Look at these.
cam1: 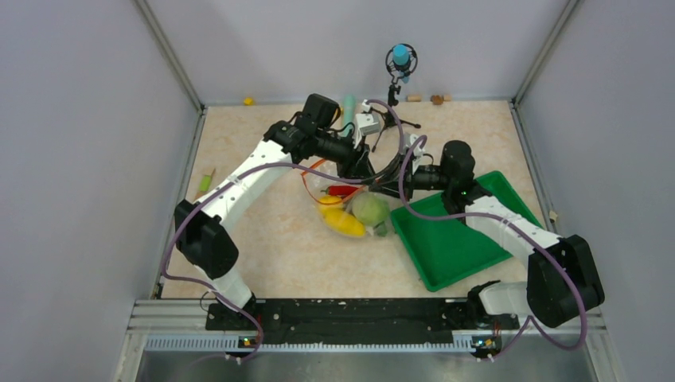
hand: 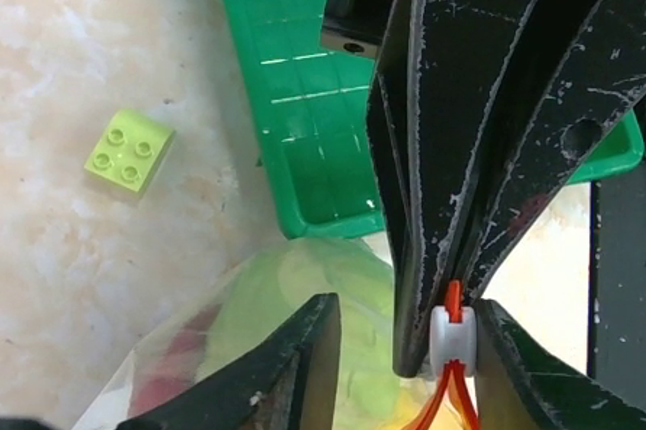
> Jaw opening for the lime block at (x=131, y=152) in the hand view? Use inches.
1.3
